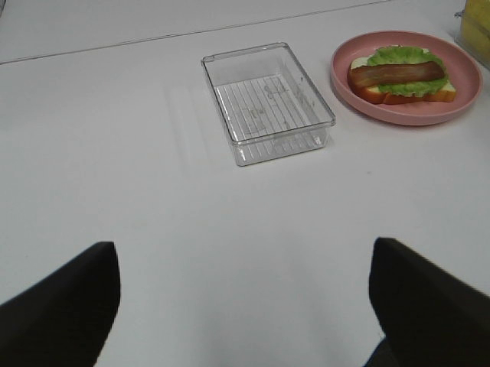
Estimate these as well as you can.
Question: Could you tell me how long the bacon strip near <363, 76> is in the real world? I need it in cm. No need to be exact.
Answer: About 13 centimeters

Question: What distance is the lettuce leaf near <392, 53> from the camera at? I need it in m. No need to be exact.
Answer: About 0.58 meters

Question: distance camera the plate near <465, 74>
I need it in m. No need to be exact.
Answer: About 0.56 meters

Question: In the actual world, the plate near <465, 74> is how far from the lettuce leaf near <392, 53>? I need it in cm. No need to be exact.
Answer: About 11 centimeters

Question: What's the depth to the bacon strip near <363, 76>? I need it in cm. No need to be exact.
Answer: About 55 centimeters

